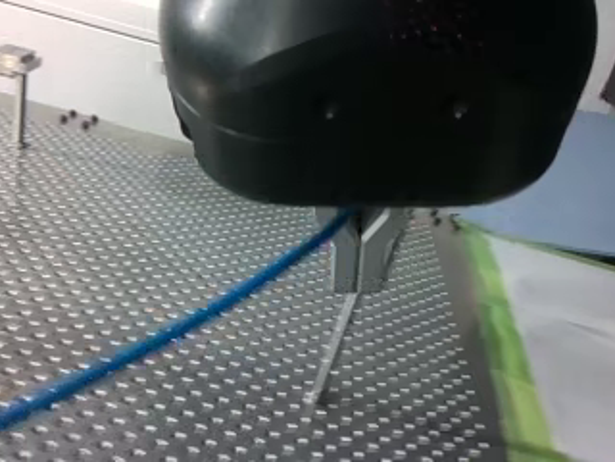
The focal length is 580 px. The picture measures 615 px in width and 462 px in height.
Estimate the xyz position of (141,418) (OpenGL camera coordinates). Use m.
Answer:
(-0.108, -0.122, -0.379)

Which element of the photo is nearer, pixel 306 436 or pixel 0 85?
pixel 306 436

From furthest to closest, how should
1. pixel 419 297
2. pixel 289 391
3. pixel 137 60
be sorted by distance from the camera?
pixel 137 60 → pixel 419 297 → pixel 289 391

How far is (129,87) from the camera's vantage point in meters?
1.247

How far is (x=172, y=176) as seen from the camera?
0.727 meters

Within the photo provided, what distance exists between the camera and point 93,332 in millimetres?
440

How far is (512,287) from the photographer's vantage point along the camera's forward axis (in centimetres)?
70.3

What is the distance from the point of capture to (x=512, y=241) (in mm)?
860

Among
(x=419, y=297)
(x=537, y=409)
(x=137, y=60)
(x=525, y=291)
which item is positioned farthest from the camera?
(x=137, y=60)

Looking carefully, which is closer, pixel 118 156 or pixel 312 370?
pixel 312 370

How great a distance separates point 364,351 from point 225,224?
0.756 feet

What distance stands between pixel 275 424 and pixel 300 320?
13.1 centimetres

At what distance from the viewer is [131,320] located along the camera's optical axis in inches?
18.20

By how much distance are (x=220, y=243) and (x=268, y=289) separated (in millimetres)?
87

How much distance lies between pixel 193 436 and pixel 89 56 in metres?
1.046

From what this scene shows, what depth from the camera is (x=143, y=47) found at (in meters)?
1.220

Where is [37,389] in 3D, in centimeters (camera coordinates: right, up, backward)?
(-17.5, -10.3, -37.8)

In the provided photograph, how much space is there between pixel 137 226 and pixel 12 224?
11.2 centimetres

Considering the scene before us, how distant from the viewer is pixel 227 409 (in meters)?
0.404

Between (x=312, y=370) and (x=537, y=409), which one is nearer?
(x=312, y=370)

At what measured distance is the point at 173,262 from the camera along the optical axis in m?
0.553

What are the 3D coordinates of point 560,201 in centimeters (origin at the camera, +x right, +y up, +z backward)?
(41.7, 4.9, -96.4)

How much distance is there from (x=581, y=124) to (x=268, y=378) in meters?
0.995
